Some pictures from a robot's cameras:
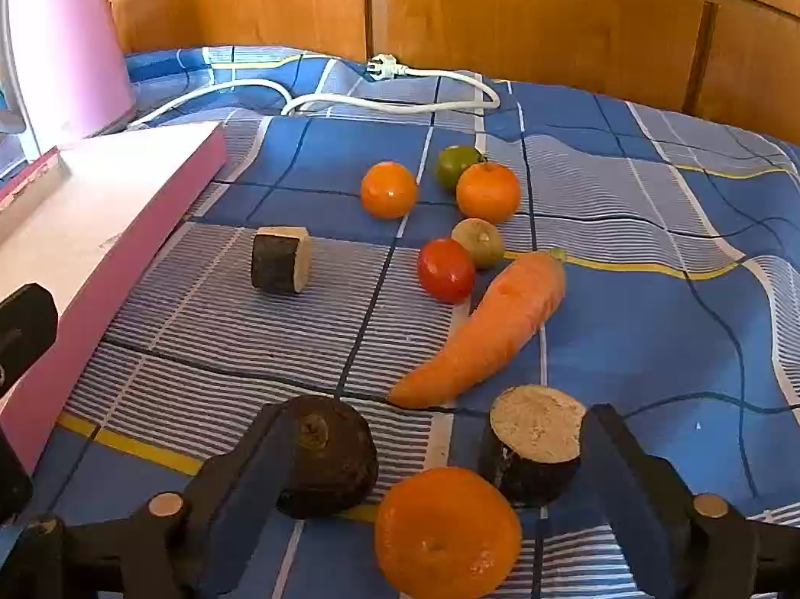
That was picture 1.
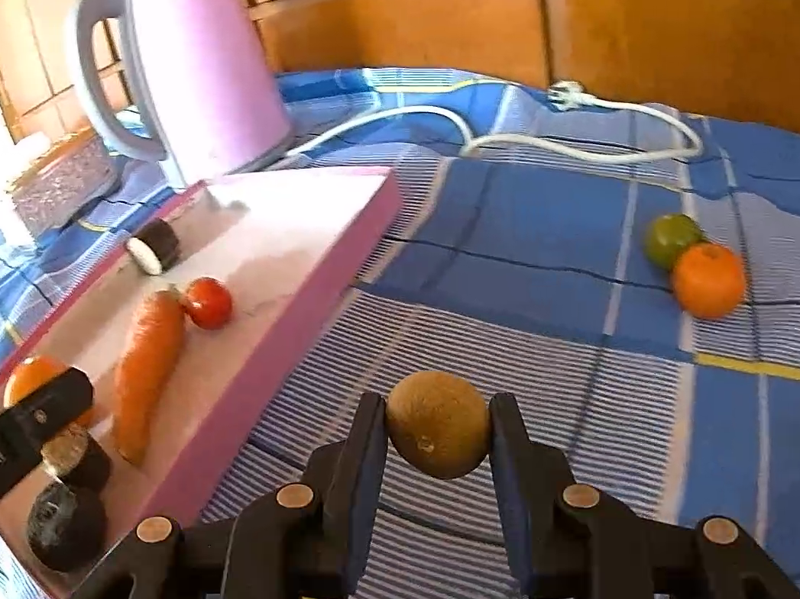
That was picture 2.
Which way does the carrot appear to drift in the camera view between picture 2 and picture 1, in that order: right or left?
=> right
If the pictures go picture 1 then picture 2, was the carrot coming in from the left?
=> no
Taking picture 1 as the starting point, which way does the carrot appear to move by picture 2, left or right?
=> left
